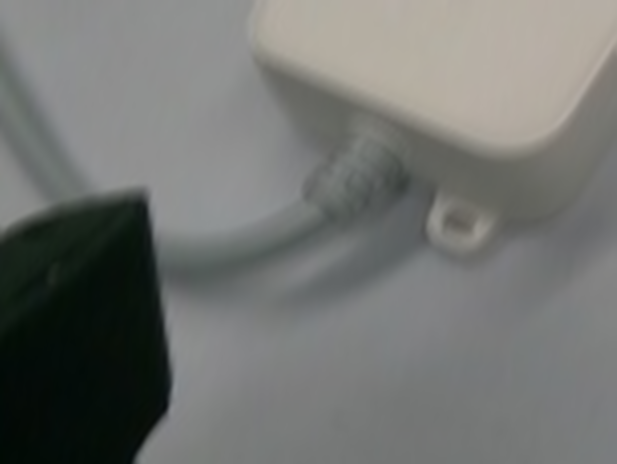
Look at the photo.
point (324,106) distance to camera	17 centimetres
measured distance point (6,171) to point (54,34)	4 centimetres
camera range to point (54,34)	24 centimetres
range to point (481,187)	16 centimetres
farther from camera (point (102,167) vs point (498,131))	Point (102,167)
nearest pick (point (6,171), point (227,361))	Point (227,361)
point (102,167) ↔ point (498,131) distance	10 centimetres
